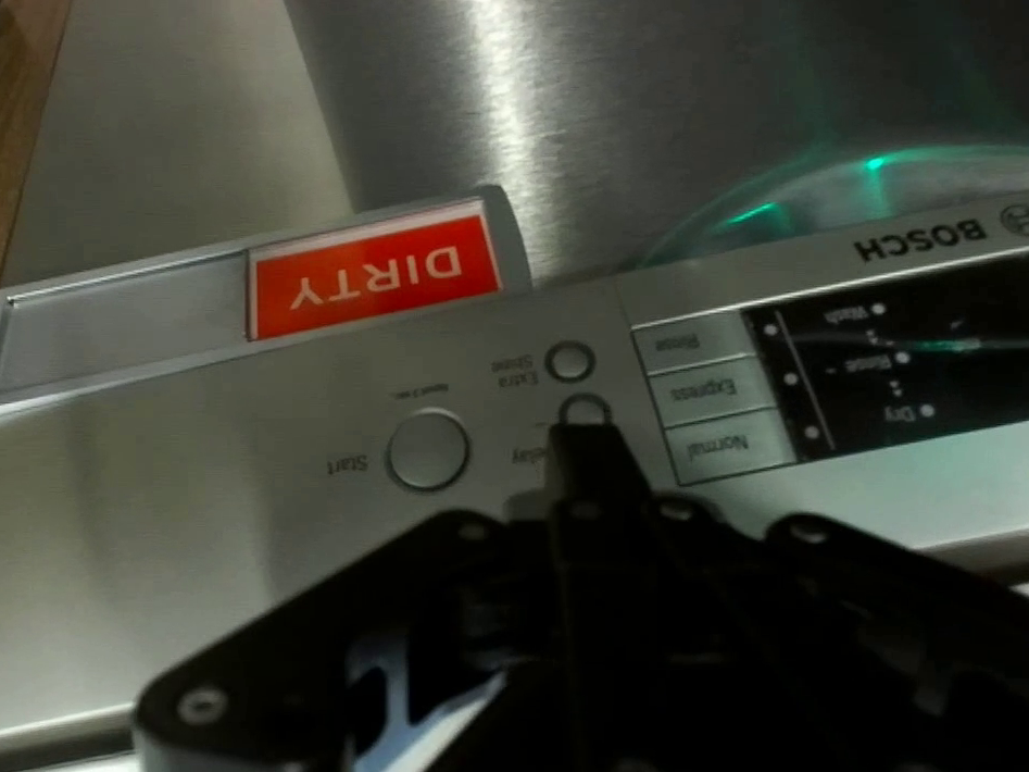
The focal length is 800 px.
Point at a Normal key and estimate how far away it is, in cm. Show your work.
Pixel: (726, 447)
Opposite edges: (672, 458), (785, 435)
Size in pixels = √((785 - 672)² + (458 - 435)²) = 115 px
Actual size ≈ 2.8 cm
Depth = focal length × actual size / size in pixels = 800 × 2.8 / 115 = 19.5 cm
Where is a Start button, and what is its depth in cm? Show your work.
Pixel: (428, 450)
Opposite edges: (387, 452), (468, 452)
Size in pixels = 468 - 387 = 81 px
Actual size ≈ 2.1 cm
Depth = focal length × actual size / size in pixels = 800 × 2.1 / 81 = 20.7 cm
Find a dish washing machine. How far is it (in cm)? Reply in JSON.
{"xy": [605, 131], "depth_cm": 28.3}
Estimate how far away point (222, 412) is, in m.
0.223
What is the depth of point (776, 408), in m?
0.199
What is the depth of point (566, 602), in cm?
9.6
